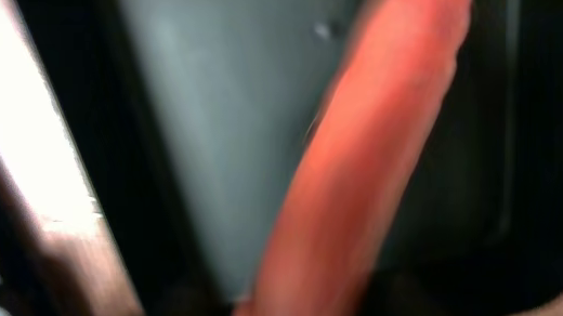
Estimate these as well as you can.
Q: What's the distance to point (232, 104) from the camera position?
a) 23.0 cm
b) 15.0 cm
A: b
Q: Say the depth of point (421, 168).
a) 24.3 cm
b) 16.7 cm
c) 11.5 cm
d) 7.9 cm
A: b
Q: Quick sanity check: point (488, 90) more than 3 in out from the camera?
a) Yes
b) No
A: a
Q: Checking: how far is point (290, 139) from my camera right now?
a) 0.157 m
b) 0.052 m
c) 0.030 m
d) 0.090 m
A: a
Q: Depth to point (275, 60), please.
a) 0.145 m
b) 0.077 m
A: a
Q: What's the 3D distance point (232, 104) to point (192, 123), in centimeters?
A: 1.9 cm
